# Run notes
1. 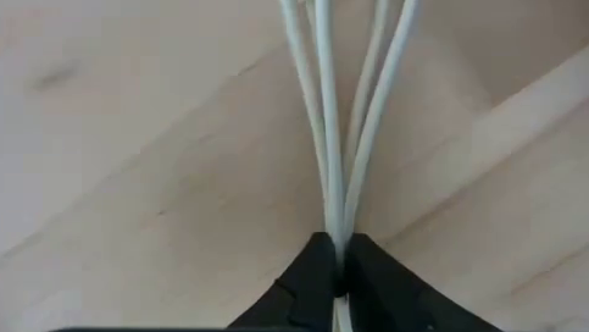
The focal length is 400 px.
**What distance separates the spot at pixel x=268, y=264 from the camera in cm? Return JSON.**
{"value_cm": 11.9}

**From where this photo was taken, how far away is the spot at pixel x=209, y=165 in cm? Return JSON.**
{"value_cm": 11.8}

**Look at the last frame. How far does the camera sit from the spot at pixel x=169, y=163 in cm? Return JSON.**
{"value_cm": 12.0}

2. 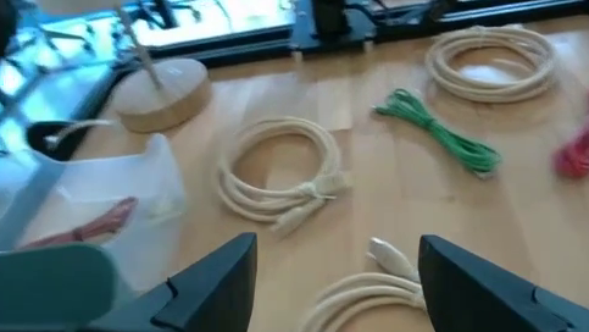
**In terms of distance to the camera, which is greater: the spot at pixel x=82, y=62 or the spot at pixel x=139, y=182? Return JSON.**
{"value": "spot at pixel x=82, y=62"}

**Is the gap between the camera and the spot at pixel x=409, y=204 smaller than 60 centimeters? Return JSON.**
{"value": true}

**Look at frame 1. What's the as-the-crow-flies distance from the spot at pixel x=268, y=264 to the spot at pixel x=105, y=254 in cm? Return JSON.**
{"value_cm": 5.2}

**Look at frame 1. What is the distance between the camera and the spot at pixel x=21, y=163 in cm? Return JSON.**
{"value_cm": 12.5}

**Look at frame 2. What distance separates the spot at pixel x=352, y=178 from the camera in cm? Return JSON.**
{"value_cm": 41.2}

